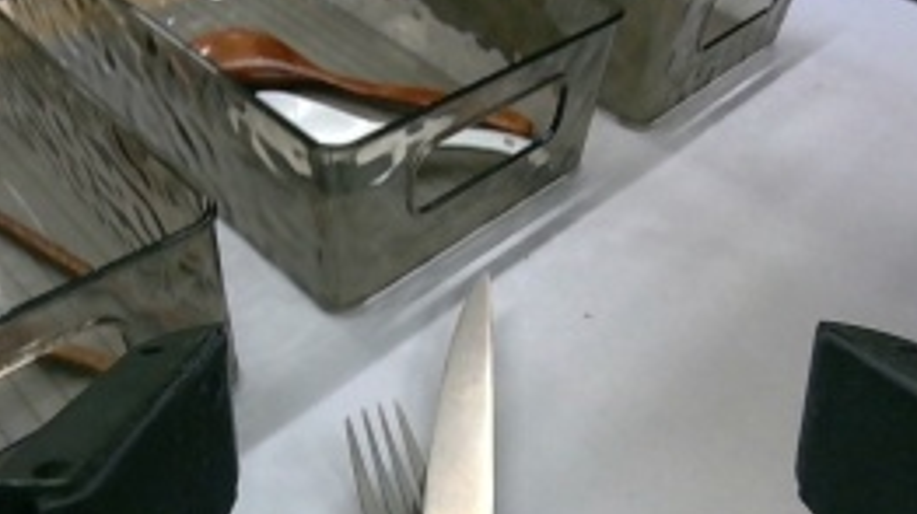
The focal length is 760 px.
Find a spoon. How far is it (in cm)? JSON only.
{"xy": [250, 54], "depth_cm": 36.6}
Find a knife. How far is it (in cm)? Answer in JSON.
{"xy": [460, 459], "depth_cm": 23.2}
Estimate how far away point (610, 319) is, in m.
0.295
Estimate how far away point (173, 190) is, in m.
0.223
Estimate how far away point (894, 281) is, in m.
0.323
